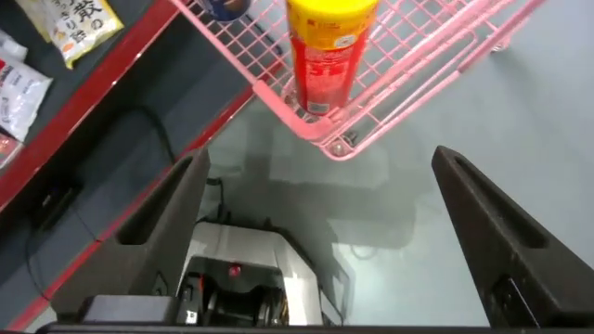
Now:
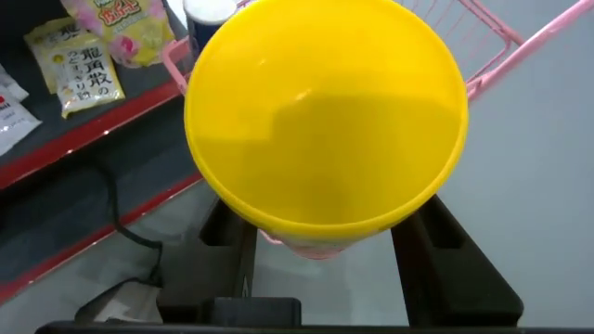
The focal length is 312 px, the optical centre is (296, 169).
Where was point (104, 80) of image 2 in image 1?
[93, 9]
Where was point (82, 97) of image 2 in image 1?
[77, 39]
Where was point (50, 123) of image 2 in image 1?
[61, 78]
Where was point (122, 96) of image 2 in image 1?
[119, 25]
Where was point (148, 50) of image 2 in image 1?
out of view
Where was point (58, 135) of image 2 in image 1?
[74, 91]
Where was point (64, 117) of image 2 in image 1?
[70, 68]
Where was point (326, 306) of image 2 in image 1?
[405, 214]
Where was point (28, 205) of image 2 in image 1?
[95, 159]
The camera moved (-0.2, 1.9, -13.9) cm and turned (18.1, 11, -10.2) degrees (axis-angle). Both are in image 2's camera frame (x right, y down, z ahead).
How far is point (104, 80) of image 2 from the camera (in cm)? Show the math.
Match in image 1: (93, 9)
Lens distortion: small
With the camera's turn undone = (93, 9) rotated by (-18.1, -11, 10.2) degrees = (55, 68)
Disparity in x = 55 - 104 = -49 px
Pixels from centre = 55 - 296 = -241 px
Depth = (focal length * move right - pixels from centre * move ahead) / disparity = (312 * (-0.2) - (-241) * (-13.9)) / (-49) = (-62.4 - 3349.9) / (-49) = -3412.3 / (-49) = 69.6 cm
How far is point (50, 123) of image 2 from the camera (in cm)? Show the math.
Match in image 1: (61, 78)
Lens distortion: small
With the camera's turn undone = (61, 78) rotated by (-18.1, -11, 10.2) degrees = (-14, 122)
Disparity in x = -14 - 50 = -64 px
Pixels from centre = -14 - 296 = -310 px
Depth = (focal length * move right - pixels from centre * move ahead) / disparity = (312 * (-0.2) - (-310) * (-13.9)) / (-64) = (-62.4 - 4309) / (-64) = -4371.4 / (-64) = 68.3 cm
